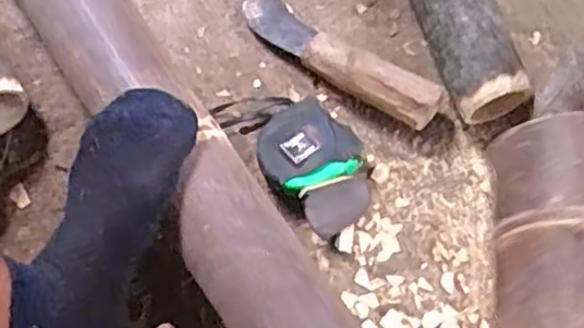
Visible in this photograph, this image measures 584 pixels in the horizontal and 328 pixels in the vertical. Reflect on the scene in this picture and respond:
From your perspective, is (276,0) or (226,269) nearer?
(226,269)

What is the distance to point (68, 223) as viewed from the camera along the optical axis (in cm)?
54.3

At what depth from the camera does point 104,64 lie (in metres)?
0.57

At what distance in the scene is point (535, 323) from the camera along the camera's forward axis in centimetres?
29.7

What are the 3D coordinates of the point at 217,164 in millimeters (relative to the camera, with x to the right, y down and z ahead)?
(-55, 0, 543)

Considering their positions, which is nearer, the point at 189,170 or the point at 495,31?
the point at 189,170

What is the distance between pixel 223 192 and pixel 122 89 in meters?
0.12

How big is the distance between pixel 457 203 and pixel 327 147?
12.5 cm

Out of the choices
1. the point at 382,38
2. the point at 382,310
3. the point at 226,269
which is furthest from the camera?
the point at 382,38

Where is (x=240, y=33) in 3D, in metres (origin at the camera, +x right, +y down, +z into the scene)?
(-0.050, -0.126, 0.706)

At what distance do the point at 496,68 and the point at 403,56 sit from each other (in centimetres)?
10.5

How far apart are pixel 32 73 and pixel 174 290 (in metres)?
0.25

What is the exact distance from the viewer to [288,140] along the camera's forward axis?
2.017 ft

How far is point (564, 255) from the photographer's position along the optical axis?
0.30 m

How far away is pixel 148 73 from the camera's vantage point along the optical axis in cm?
58.1

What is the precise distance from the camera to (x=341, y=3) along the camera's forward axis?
0.70 meters

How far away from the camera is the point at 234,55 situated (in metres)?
0.70

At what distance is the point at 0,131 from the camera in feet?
2.15

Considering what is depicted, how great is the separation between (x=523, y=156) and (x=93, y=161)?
0.33 meters

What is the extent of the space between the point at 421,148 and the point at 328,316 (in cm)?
20.2

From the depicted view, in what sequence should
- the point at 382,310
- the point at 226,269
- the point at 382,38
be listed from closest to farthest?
the point at 226,269 < the point at 382,310 < the point at 382,38

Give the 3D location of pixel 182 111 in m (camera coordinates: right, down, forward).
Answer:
(-0.079, -0.038, 0.533)
